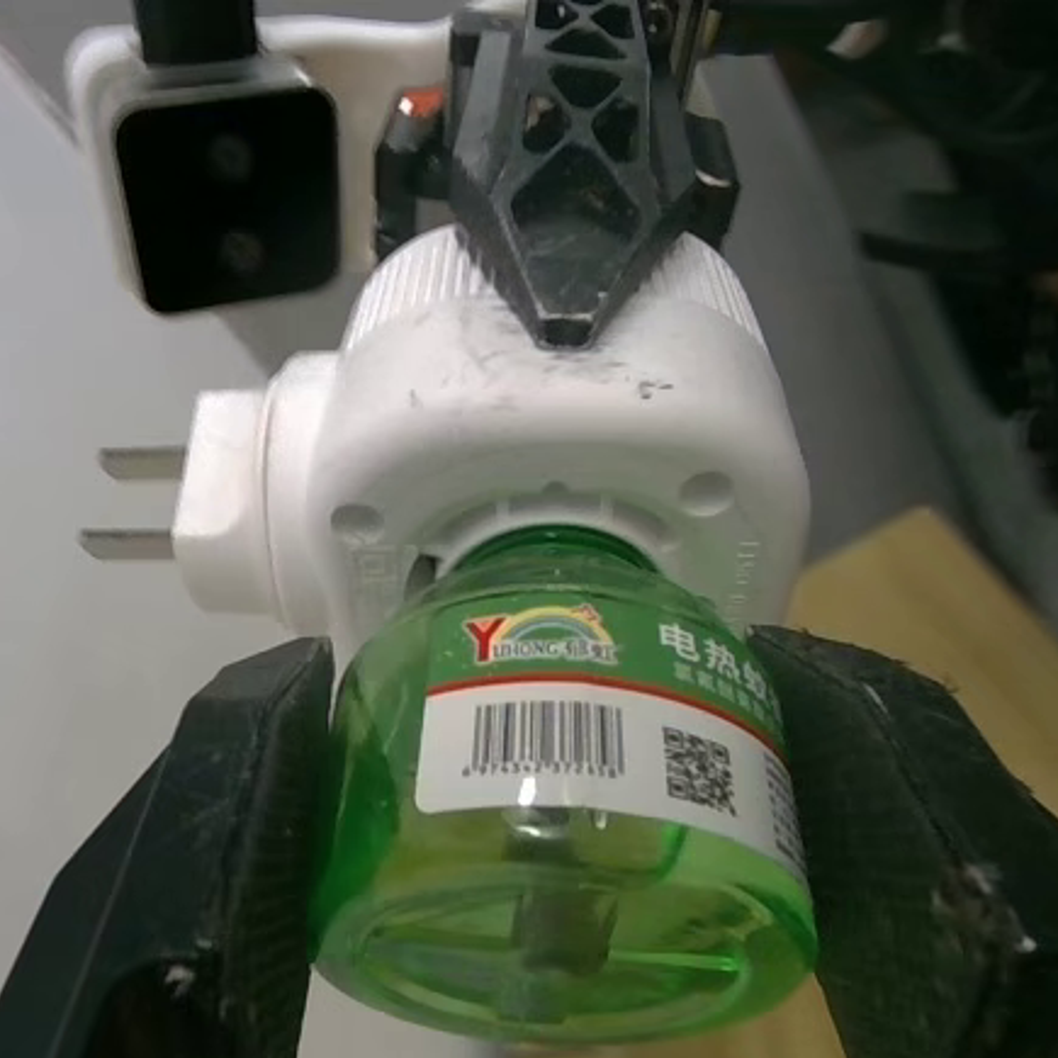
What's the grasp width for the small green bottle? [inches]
1.3 inches, roughly.
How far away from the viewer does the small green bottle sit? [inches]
Maybe 2.7 inches.
